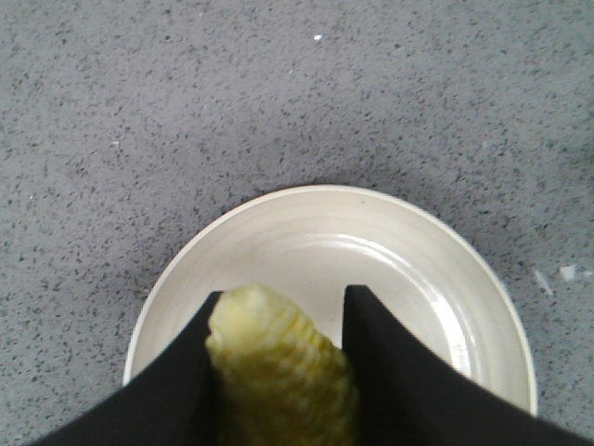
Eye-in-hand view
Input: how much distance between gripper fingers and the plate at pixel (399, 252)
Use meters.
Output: 0.139
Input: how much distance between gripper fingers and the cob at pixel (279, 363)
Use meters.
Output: 0.032
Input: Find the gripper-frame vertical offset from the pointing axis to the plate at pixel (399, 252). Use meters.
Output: down 0.043
